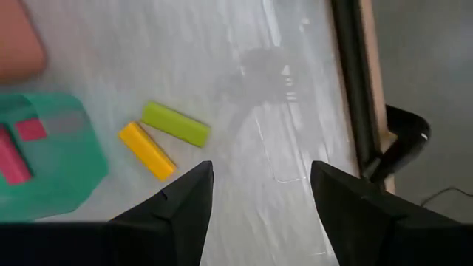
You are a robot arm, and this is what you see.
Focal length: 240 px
The gripper backs away from the yellow block @ (148, 150) by moving to the right.
To line up with the lime green block @ (176, 125), the gripper should sidestep left.
